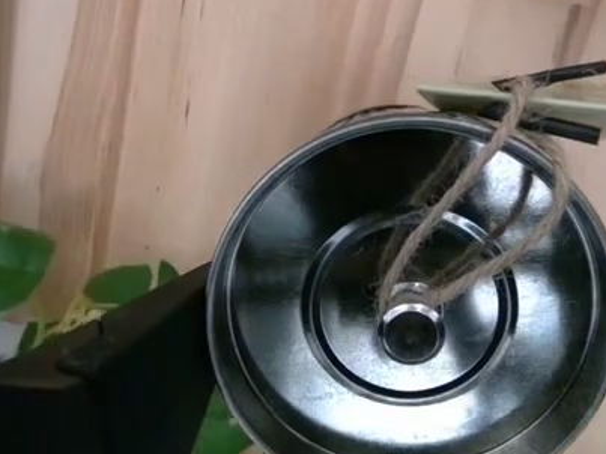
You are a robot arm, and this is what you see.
If this image were split down the middle into two tiles, which tile would hold the part of the shiny round metal tin near column 487, row 400, right or left?
right

The shiny round metal tin near column 487, row 400 would fall on which page of a book spread, left or right, if the image is printed mirrored?
left

